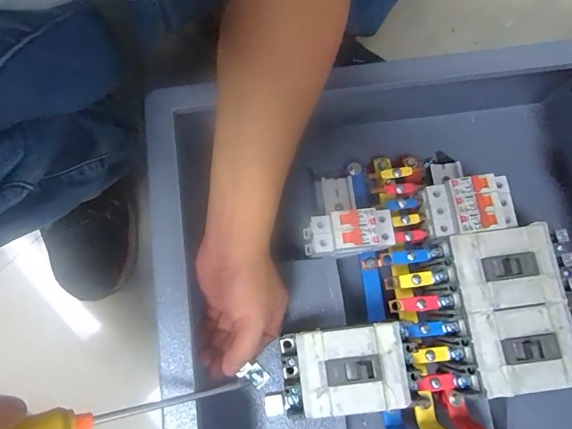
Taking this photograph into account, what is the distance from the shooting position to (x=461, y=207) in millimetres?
396

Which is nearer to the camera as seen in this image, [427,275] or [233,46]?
[233,46]

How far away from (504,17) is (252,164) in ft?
2.409

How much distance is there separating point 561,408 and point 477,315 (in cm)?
29.2

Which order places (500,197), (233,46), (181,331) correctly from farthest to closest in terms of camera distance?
(500,197) → (181,331) → (233,46)

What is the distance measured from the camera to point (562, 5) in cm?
72.2

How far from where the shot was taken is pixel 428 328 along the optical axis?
406mm

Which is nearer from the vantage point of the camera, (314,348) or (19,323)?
(314,348)

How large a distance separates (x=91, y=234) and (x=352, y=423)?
0.378 m

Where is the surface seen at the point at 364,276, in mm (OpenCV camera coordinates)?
(91, 72, 469)

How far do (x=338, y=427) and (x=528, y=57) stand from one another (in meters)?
0.450

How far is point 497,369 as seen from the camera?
0.367 metres

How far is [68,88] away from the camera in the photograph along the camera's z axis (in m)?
0.287

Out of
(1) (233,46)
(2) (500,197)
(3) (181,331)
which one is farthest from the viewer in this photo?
(2) (500,197)

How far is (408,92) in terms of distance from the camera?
21.48 inches

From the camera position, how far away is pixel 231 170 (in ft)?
1.050

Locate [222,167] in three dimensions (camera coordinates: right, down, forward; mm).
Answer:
(-51, -38, 324)

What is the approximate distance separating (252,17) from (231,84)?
49 mm

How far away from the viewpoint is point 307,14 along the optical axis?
271 mm

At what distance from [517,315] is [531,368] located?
47mm

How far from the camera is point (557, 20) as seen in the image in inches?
29.02

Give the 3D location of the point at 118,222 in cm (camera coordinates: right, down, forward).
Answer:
(-20.2, 1.0, 48.3)

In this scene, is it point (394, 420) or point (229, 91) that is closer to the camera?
point (229, 91)
